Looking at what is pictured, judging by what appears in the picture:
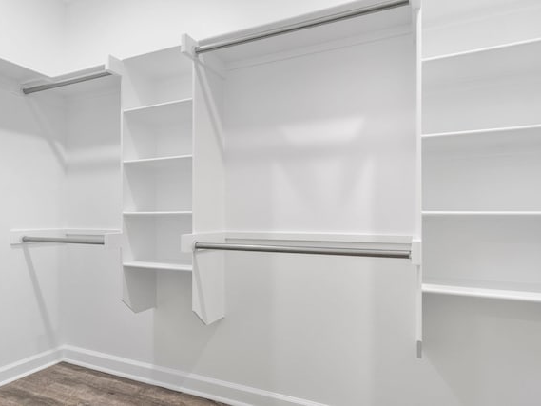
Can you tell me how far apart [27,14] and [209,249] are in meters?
2.35

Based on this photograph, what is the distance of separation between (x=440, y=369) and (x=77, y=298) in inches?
102

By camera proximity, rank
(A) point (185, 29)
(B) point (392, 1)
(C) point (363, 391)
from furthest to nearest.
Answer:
(A) point (185, 29) > (C) point (363, 391) > (B) point (392, 1)

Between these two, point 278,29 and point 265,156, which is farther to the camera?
point 265,156

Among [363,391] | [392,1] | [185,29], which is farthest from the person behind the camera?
[185,29]

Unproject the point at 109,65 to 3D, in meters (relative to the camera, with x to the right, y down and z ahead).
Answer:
(-0.99, -0.85, 2.08)

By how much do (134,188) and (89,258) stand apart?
0.86 m

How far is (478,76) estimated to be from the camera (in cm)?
154

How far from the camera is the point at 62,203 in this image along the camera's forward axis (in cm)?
273

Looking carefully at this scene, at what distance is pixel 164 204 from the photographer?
7.60ft

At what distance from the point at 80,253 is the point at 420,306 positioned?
2.48 m

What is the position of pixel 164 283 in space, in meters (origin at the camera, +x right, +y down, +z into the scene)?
(-0.72, 0.55, 2.30)

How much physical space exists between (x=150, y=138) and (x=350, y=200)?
1.42m

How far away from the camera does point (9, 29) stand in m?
2.45

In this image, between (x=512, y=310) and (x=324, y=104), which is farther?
(x=324, y=104)

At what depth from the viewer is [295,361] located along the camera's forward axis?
1922 mm

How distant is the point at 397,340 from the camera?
5.58 ft

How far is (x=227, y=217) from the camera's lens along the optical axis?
2.11 meters

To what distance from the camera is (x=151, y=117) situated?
7.25 ft

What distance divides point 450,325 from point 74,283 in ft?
8.72

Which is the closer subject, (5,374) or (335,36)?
(335,36)

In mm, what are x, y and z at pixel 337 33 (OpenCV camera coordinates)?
(355, -901, 1773)

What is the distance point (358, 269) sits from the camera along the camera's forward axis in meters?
1.79
